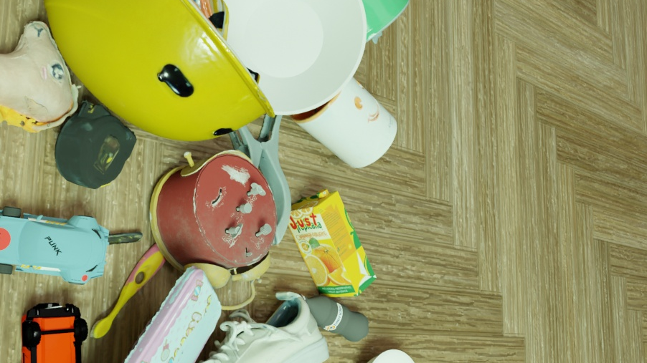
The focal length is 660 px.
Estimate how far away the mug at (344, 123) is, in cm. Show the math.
Endpoints: (291, 116), (397, 128)
Real size ≈ 12.8 cm
Size in the image = √((397 - 291)² + (128 - 116)²) = 107 px
Distance = focal length × real size / size in the image = 660 × 12.8 / 107 = 79.0 cm
